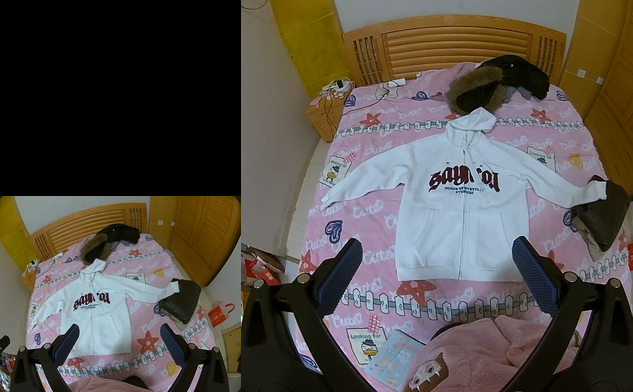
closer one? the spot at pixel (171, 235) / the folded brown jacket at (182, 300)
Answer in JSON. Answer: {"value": "folded brown jacket at (182, 300)"}
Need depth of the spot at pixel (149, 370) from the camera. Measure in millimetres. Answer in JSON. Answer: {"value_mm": 511}
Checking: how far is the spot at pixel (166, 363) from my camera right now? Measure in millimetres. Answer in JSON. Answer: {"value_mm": 513}
